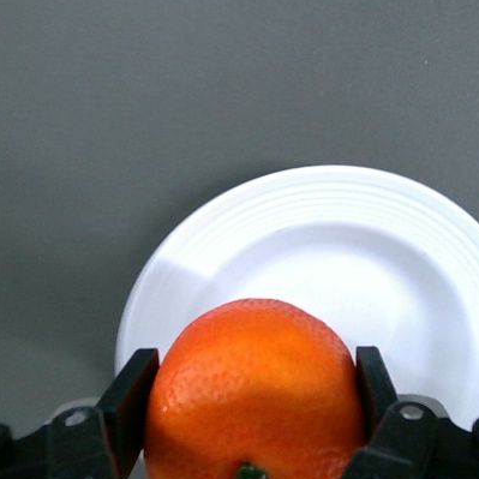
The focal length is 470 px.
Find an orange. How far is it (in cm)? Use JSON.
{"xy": [256, 407], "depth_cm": 12.1}
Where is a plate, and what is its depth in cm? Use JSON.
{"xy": [358, 245], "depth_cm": 25.1}
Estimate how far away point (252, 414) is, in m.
0.12
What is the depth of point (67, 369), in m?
0.28
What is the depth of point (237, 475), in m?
0.12
